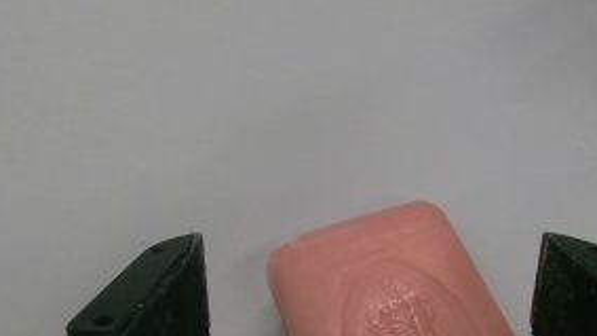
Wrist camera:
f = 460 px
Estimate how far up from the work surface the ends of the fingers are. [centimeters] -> 3.2
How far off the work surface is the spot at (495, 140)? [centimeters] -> 0.0
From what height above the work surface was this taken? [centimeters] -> 13.4
